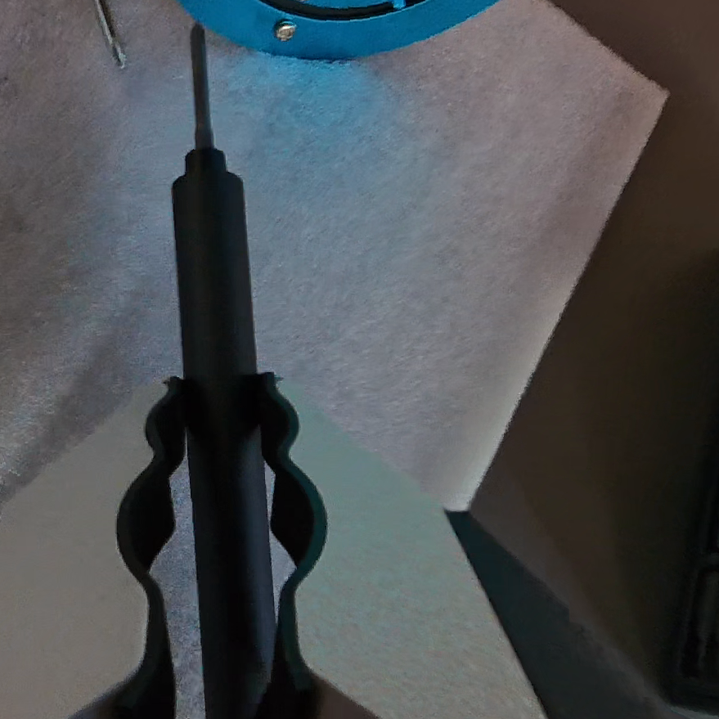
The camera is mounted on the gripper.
How far away does the black precision screwdriver at [213, 338] sit from the point where this was shot? Use a full sentence.
=> The camera depth at the black precision screwdriver at [213, 338] is 13.9 cm.
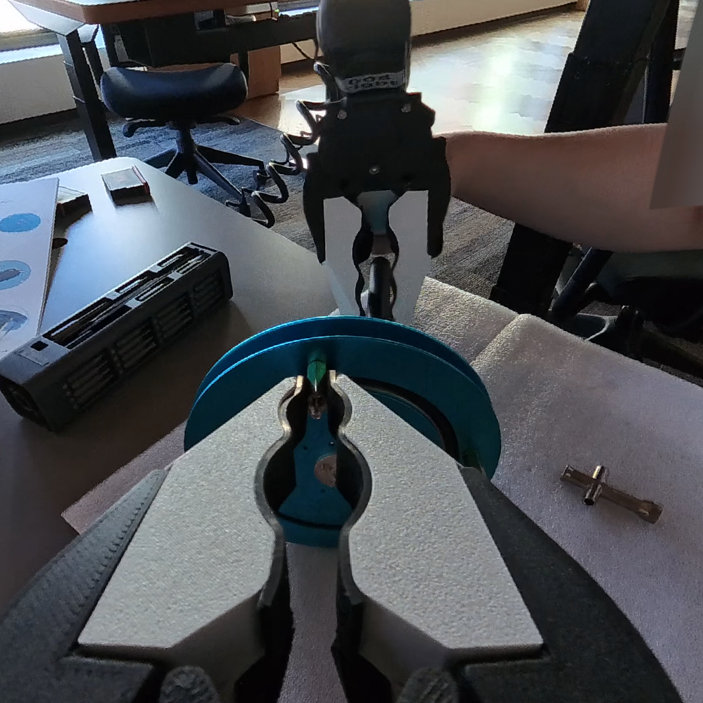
How far away does the metal cross wrench at [610, 494] sit from the point where this was shot? Use a full sentence.
=> The camera depth at the metal cross wrench at [610, 494] is 24.0 cm.
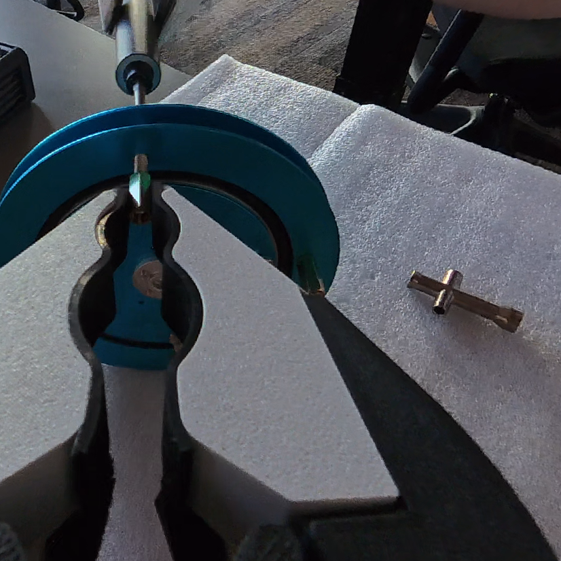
How far away does pixel [1, 283] sit from the point where this was shot? Tell me briefly.
=> The camera depth at pixel [1, 283] is 9.0 cm.
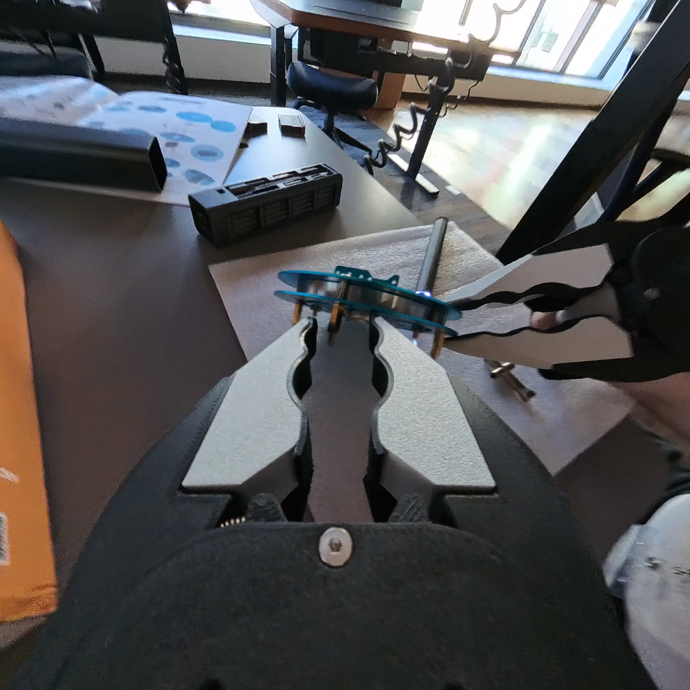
How far away does pixel [441, 386] sit from the point where this was shot? Tell me briefly.
=> The camera depth at pixel [441, 386] is 9.0 cm.
